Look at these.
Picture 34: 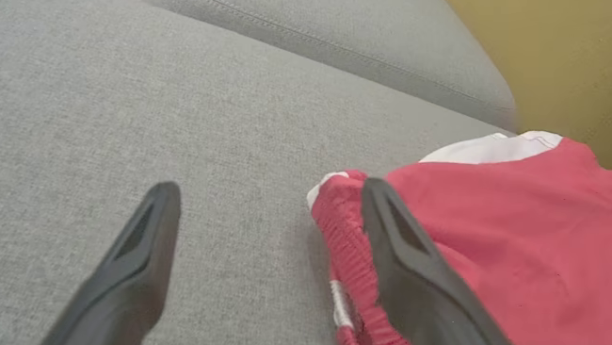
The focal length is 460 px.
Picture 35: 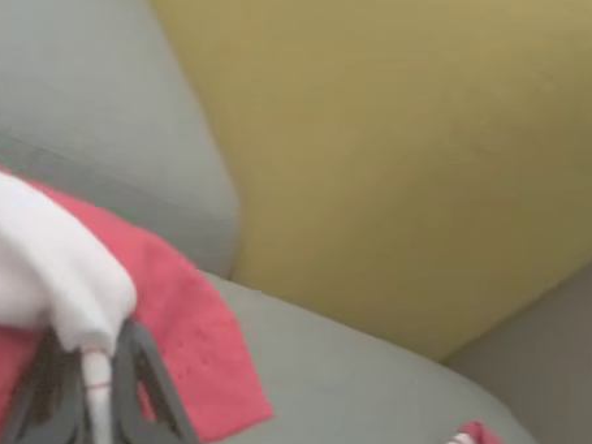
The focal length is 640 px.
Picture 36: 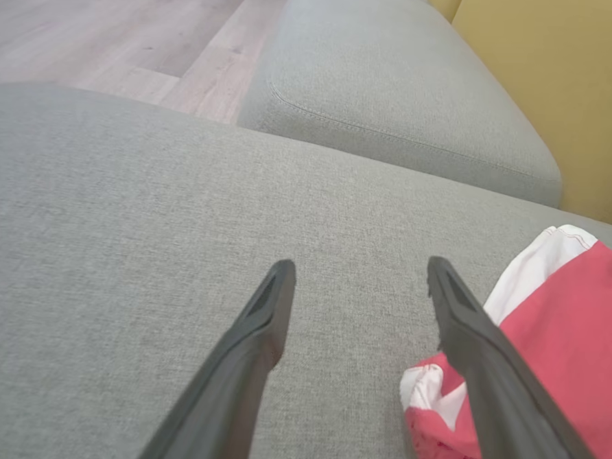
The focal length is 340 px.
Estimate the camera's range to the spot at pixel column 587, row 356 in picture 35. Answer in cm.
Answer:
Along the camera's viewing axis, the spot at pixel column 587, row 356 in picture 35 is 78 cm out.
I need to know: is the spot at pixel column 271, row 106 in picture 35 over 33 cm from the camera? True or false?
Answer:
true
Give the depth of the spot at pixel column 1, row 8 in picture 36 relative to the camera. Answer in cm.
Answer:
The camera's distance to the spot at pixel column 1, row 8 in picture 36 comes out to 116 cm.
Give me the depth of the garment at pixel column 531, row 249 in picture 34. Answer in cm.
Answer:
Relative to the camera, the garment at pixel column 531, row 249 in picture 34 sits at a depth of 25 cm.
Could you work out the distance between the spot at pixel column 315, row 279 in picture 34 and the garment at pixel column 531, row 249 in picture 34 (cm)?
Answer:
The distance from the spot at pixel column 315, row 279 in picture 34 to the garment at pixel column 531, row 249 in picture 34 is 12 cm.
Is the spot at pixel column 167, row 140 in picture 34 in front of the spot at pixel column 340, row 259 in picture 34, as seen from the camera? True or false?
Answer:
false
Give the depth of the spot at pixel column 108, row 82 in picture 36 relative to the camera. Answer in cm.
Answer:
Relative to the camera, the spot at pixel column 108, row 82 in picture 36 sits at a depth of 100 cm.
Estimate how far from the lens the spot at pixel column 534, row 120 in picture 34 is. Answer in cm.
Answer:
The spot at pixel column 534, row 120 in picture 34 sits 73 cm from the camera.
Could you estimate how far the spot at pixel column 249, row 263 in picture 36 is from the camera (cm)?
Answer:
From the look of it, the spot at pixel column 249, row 263 in picture 36 is 21 cm from the camera.
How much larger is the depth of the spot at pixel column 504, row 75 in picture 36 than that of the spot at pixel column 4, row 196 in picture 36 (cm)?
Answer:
Measured from the camera, the spot at pixel column 504, row 75 in picture 36 sits behind the spot at pixel column 4, row 196 in picture 36 by 61 cm.
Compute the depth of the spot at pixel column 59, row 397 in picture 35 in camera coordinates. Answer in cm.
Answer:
The photo places the spot at pixel column 59, row 397 in picture 35 at a depth of 8 cm.
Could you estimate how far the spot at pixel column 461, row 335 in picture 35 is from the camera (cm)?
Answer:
From where the picture was taken, the spot at pixel column 461, row 335 in picture 35 is about 81 cm away.
